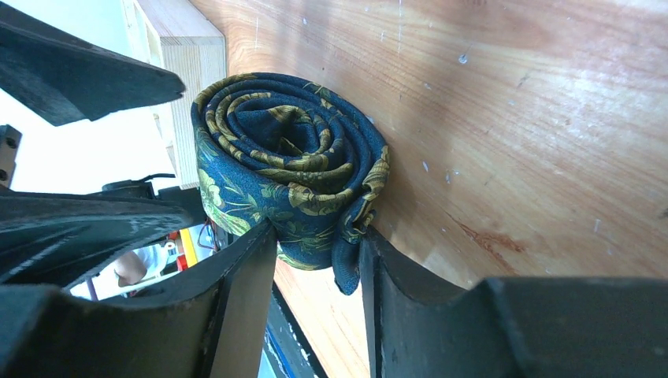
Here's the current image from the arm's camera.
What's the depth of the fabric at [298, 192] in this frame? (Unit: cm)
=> Around 12.6 centimeters.
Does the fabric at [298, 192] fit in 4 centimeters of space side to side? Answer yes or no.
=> No.
